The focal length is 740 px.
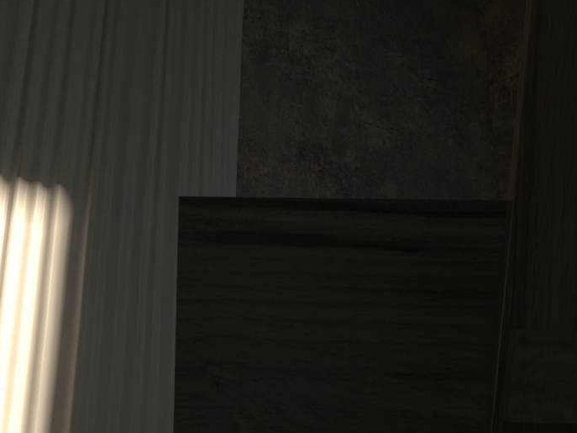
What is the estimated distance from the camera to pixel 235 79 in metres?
8.85

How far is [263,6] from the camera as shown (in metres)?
9.61

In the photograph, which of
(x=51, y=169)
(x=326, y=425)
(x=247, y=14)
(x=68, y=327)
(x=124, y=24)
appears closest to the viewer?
(x=326, y=425)

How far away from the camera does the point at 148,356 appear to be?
282 inches

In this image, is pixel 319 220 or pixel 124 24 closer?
pixel 319 220

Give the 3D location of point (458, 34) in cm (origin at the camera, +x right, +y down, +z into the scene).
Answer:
(246, -260, 1111)

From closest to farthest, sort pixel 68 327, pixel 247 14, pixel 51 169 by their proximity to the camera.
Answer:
pixel 68 327 → pixel 51 169 → pixel 247 14

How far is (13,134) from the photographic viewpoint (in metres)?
7.41

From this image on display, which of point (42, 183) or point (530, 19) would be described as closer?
point (530, 19)

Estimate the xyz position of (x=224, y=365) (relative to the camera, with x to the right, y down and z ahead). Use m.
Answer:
(-0.03, 0.08, 0.40)

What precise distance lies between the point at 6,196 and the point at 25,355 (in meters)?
1.59

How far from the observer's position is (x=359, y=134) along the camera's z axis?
31.6 feet

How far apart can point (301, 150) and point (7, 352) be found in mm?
4243

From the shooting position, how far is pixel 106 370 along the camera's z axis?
694cm

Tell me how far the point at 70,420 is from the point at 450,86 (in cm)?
698

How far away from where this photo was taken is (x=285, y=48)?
376 inches

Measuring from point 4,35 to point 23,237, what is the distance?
7.14ft

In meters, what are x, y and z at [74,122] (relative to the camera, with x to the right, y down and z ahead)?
(-2.23, -0.97, 7.71)

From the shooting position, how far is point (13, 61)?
299 inches

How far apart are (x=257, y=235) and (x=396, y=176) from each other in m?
9.39

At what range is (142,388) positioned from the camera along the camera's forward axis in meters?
7.04

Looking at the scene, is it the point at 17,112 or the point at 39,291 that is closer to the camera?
the point at 39,291

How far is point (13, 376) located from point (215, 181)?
9.92 ft
